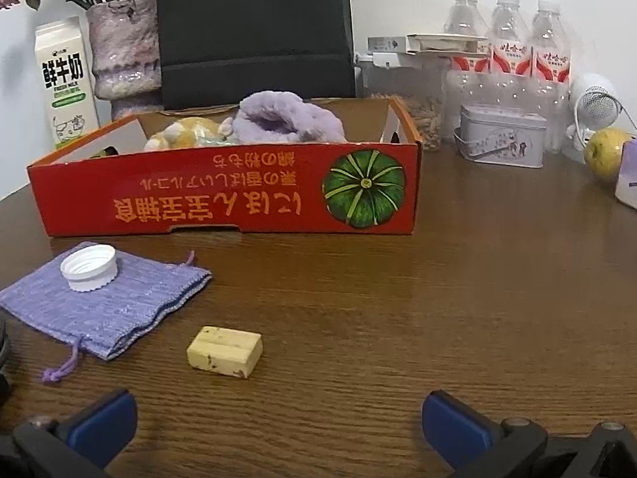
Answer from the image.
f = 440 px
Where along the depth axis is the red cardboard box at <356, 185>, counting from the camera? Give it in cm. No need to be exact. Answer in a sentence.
In camera coordinates, the red cardboard box at <356, 185> has a depth of 30 centimeters.

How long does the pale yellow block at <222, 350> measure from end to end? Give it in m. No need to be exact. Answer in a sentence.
The physical length of the pale yellow block at <222, 350> comes to roughly 0.03 meters.

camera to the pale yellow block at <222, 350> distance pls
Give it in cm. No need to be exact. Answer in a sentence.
The pale yellow block at <222, 350> appears at a camera distance of 20 centimeters.

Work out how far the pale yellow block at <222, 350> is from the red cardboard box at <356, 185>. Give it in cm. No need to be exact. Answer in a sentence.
The vector from the pale yellow block at <222, 350> to the red cardboard box at <356, 185> has a length of 16 centimeters.

